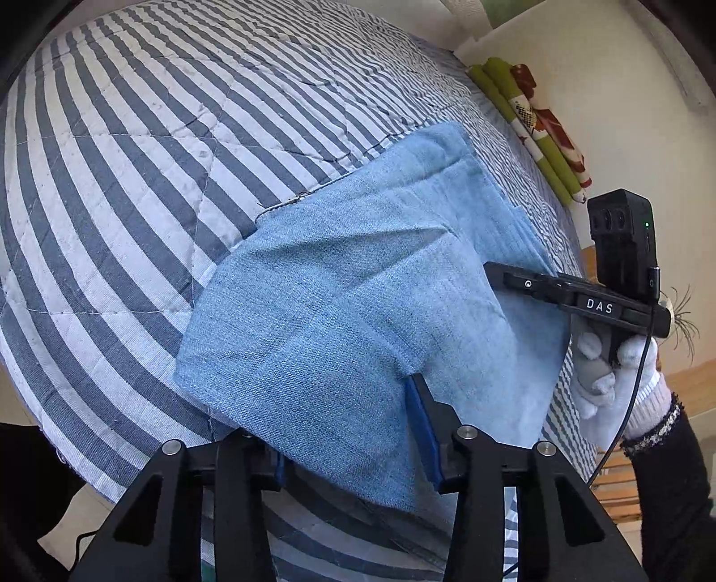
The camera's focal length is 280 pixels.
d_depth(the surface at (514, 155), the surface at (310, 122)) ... 0.513 m.
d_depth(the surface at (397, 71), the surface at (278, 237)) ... 0.237 m.
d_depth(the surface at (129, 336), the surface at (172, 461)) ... 0.024 m.
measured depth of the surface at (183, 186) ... 0.109 m.
